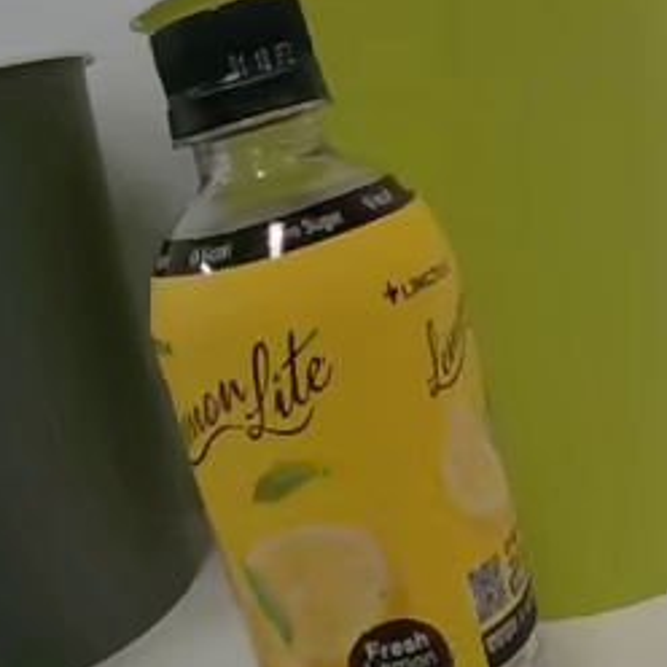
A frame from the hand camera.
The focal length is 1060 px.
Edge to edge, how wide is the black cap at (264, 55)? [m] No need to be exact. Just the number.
0.03

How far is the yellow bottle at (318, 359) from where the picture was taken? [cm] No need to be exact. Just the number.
19

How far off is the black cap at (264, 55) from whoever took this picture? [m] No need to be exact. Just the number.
0.19

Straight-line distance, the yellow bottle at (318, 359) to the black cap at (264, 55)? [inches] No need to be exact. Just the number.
2

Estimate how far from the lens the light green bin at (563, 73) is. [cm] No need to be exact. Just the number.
29

